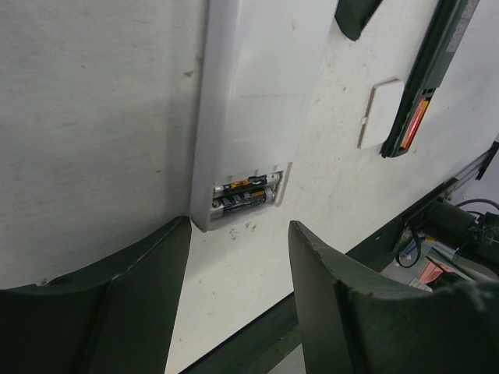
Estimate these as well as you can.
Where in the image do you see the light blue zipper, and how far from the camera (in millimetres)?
This photo doesn't show any light blue zipper.
